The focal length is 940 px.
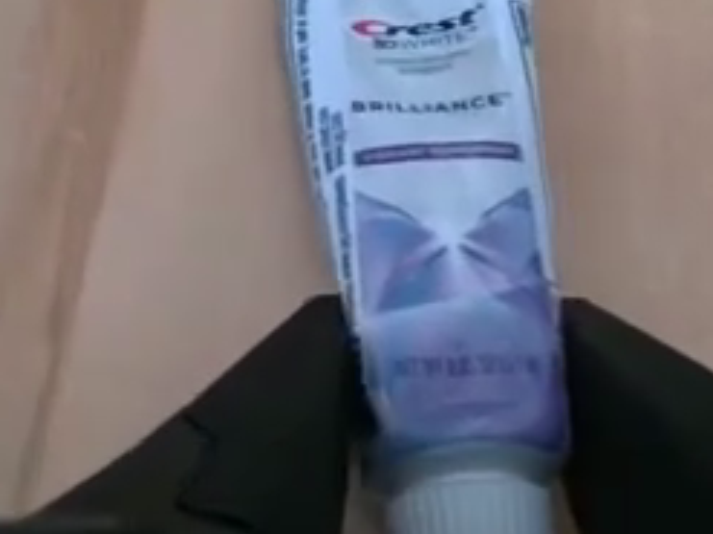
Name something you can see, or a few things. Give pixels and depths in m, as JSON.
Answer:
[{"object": "toothpaste tube", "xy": [437, 246], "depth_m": 0.100}]

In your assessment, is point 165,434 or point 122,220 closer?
point 165,434

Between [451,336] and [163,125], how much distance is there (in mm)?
55

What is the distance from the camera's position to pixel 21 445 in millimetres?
110

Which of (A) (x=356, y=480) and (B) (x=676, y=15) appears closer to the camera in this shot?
(A) (x=356, y=480)

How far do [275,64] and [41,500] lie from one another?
64 mm

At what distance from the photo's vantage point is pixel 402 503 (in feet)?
0.303

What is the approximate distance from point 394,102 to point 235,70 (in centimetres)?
3.0

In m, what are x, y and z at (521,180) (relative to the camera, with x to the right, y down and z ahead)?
(0.019, -0.010, 0.106)

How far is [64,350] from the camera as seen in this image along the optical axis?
11.4cm

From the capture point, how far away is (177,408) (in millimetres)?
113

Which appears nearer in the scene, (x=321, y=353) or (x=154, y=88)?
(x=321, y=353)

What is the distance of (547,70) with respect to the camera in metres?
0.134

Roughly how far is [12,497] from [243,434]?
47 mm

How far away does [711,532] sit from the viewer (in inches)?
2.67

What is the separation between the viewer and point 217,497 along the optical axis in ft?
0.211

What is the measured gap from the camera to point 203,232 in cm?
12.1

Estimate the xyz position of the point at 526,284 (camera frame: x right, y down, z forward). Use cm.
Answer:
(1.8, 0.2, 9.9)
